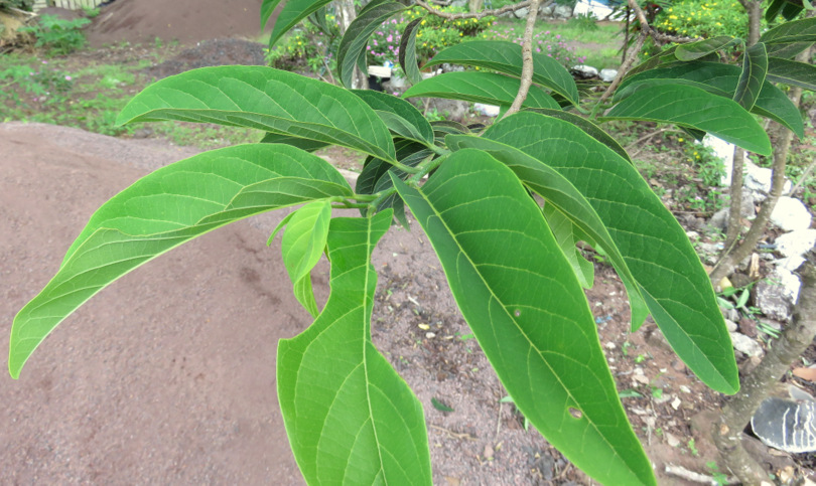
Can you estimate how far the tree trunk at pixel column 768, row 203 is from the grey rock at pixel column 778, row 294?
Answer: 0.53 m.
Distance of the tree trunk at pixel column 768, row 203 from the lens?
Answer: 1.67 m.
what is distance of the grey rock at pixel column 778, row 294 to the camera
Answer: 2.00 m.
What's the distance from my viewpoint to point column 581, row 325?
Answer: 0.52 m.
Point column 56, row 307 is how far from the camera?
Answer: 0.61 m.
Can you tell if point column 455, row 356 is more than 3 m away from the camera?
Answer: No.
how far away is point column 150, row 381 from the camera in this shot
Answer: 1.56 m.
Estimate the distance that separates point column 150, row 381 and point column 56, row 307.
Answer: 1.07 m.
